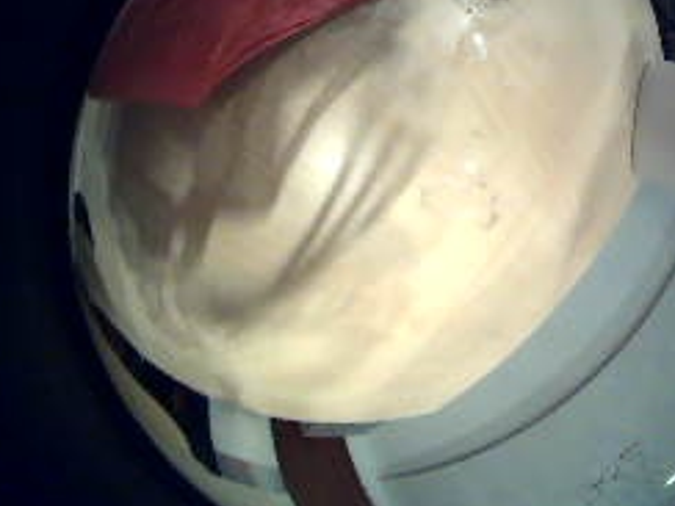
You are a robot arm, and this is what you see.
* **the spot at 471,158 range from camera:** 0.08 meters.
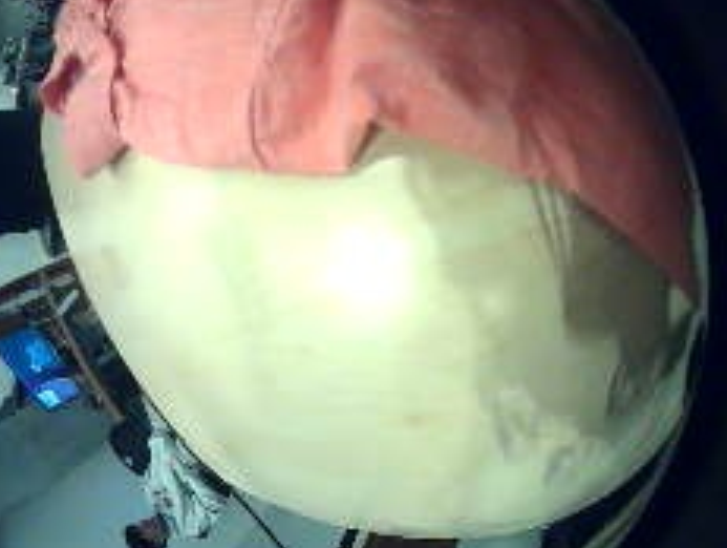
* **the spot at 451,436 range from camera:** 0.08 meters.
